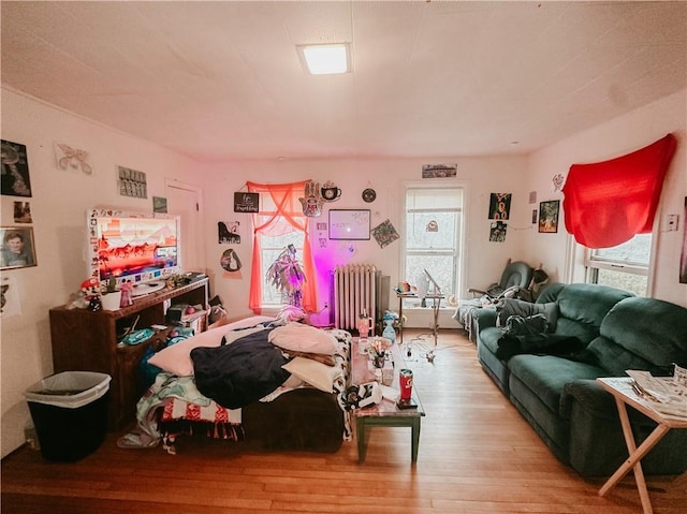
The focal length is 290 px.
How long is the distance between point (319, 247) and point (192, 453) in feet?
9.17

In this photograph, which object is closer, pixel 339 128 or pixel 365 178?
pixel 339 128

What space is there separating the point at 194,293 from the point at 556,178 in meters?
4.56

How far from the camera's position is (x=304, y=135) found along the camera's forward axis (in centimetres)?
303

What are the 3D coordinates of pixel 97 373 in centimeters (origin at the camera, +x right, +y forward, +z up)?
(-175, 203, -83)

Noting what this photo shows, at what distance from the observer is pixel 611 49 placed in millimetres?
1570

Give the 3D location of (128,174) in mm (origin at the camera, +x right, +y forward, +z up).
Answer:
(-2202, 2922, 846)

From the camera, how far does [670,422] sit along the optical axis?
50.3 inches

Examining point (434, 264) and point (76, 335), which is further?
point (434, 264)

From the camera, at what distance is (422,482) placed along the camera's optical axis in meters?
1.70

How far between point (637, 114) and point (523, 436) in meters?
2.72

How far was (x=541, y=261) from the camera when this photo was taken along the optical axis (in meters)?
3.59

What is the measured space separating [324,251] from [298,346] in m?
2.27

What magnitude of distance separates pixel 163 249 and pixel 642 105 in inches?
176

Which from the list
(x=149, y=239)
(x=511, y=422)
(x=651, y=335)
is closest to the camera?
(x=651, y=335)

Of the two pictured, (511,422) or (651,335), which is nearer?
(651,335)

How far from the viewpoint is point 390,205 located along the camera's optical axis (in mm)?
4117

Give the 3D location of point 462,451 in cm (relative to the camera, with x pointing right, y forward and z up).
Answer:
(81, 194, -132)

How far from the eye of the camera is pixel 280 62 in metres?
1.68

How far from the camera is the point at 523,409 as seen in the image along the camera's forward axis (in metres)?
2.25

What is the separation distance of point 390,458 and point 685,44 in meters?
2.91

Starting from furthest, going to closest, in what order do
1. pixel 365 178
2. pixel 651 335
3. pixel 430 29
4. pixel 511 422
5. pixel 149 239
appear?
pixel 365 178, pixel 149 239, pixel 511 422, pixel 651 335, pixel 430 29

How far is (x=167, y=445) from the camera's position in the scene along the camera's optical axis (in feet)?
6.37
